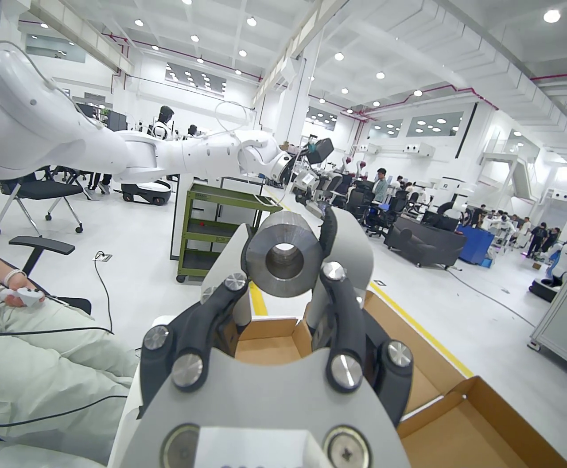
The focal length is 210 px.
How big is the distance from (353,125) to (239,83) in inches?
139.19

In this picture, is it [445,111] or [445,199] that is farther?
[445,111]

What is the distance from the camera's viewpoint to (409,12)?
222.6 cm

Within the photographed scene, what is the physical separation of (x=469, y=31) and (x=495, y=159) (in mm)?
3088

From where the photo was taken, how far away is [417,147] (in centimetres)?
527.9

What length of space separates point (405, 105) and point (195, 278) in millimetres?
6651

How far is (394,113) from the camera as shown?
5850 mm

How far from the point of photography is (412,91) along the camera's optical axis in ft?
15.874

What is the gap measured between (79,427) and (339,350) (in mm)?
823

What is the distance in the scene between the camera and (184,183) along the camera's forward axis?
175.1 centimetres

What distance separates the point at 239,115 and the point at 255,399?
21.169 feet

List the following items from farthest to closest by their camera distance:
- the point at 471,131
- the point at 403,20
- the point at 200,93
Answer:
the point at 200,93
the point at 471,131
the point at 403,20

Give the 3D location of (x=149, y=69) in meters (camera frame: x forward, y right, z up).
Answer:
(5.625, -3.560, 4.277)

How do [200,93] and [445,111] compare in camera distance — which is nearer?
[445,111]

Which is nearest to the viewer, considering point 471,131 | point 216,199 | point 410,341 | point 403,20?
point 410,341

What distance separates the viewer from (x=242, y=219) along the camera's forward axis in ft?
6.317

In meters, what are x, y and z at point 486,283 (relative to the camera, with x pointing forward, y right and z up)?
(2.803, 2.987, -0.873)

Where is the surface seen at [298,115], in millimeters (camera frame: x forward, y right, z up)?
(4082, 402, 2106)

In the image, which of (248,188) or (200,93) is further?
(200,93)

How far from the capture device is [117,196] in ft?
10.354

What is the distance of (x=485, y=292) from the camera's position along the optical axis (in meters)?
2.557

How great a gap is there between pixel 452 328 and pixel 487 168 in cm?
447.6

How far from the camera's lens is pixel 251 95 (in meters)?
6.141
